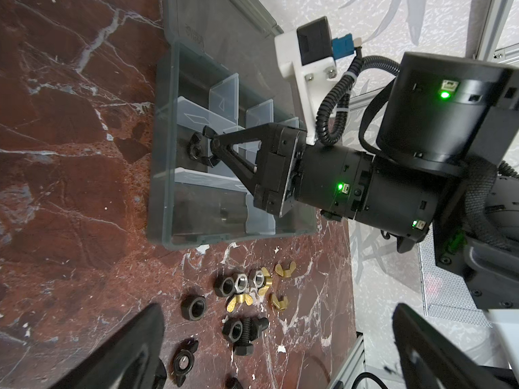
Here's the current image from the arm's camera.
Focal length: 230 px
Query: What is the up/down distance the TCP must travel in the tool frame to align with the black hex nut seen at (233,326)?
Result: Down 7.7 inches.
